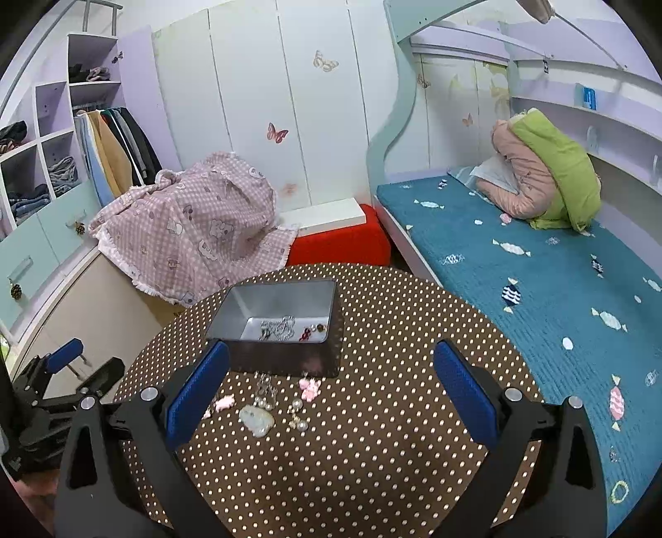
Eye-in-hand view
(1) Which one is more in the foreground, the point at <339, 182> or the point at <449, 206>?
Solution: The point at <449, 206>
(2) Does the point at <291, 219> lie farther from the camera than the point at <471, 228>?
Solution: Yes
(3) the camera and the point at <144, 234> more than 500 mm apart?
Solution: Yes
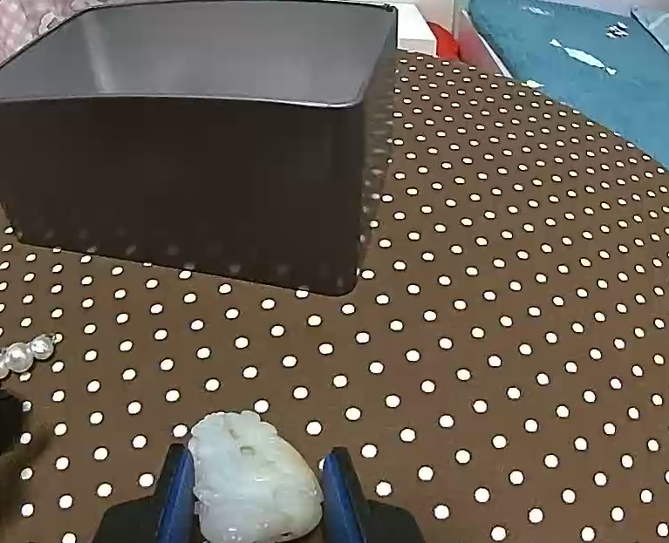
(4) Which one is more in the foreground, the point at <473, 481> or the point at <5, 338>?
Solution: The point at <473, 481>
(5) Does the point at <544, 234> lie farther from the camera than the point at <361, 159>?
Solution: Yes
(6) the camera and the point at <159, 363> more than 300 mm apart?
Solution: No
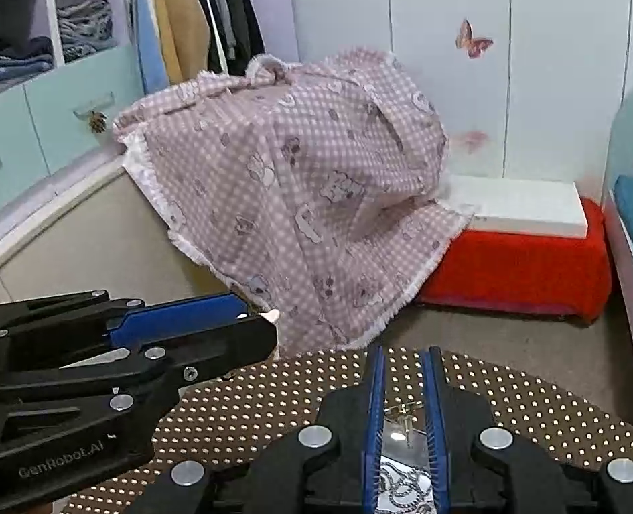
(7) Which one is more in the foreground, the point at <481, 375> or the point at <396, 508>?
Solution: The point at <396, 508>
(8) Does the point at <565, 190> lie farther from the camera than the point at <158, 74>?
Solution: Yes
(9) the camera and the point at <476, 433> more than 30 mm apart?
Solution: Yes
